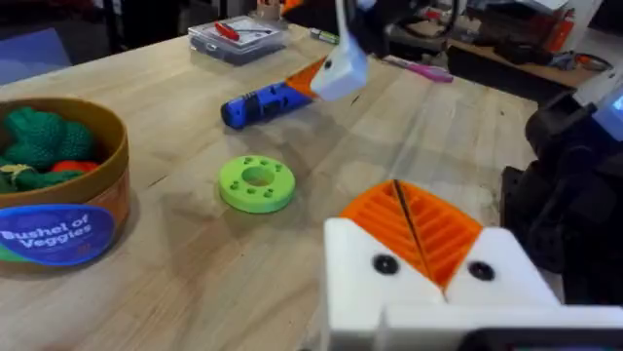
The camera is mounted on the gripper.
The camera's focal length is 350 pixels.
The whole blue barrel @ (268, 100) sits 21.2 in from the camera.
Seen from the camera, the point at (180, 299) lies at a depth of 11.7 in.
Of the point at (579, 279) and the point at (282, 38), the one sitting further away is the point at (282, 38).
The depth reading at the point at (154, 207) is 14.8 in.
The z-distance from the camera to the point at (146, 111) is 20.5 in.
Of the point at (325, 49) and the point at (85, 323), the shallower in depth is the point at (85, 323).
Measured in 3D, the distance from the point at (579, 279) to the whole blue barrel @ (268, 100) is 17.7 in.
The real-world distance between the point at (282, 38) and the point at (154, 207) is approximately 22.7 in.
